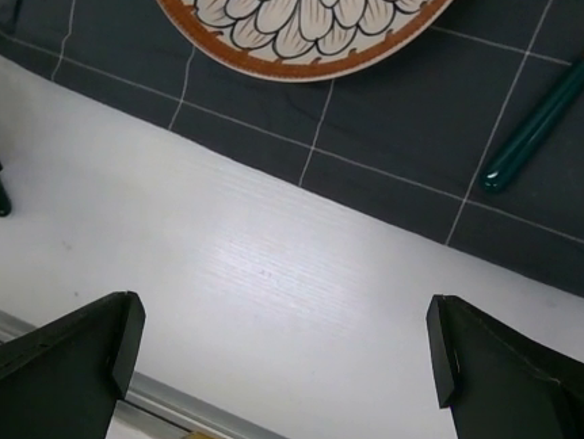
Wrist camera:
Operator: What's the z-distance of pixel [426, 283] from the camera? Reply in plain English.
Robot: The distance from the camera to pixel [426, 283] is 33.3 centimeters.
Operator: Depth of pixel [176, 46] from the viewer? Reply in plain English.
Robot: Pixel [176, 46] is at a depth of 35.4 centimeters.
Operator: What's the depth to pixel [514, 352]? Reply in plain English.
Robot: Pixel [514, 352] is at a depth of 9.8 centimeters.
Operator: what depth is pixel [572, 380] at
Reply in plain English.
Robot: The distance from the camera to pixel [572, 380] is 8.5 centimeters.
